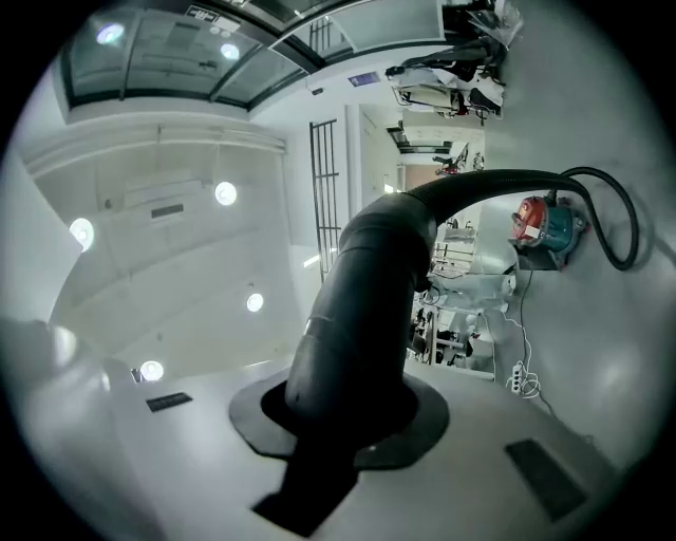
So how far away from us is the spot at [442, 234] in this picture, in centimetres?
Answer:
approximately 373.9 cm
